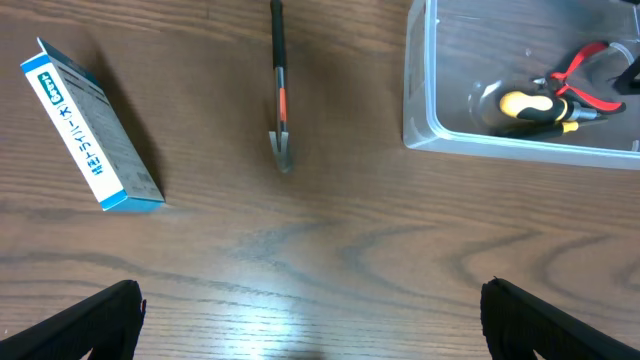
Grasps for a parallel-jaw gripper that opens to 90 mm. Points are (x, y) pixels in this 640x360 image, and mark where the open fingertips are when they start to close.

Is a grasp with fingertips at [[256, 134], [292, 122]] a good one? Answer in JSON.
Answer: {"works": false, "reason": "slips"}

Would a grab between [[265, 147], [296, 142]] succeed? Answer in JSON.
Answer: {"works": true}

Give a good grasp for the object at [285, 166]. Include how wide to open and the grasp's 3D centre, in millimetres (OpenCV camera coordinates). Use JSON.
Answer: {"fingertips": [[263, 157], [302, 148]], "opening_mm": 37, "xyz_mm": [-37, -26, 304]}

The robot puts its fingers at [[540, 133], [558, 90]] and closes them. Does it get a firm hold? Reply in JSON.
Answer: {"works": true}

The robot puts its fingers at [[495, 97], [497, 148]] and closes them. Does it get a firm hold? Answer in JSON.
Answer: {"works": false, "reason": "slips"}

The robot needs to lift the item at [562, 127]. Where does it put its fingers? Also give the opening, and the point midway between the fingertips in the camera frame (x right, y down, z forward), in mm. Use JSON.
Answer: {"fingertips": [[548, 92], [551, 141]], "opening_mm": 57, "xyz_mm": [256, -72, 362]}

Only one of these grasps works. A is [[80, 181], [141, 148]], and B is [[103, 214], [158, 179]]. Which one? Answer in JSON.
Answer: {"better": "A", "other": "off_balance"}

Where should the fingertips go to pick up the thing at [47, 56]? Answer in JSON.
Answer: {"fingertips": [[50, 130], [134, 134]]}

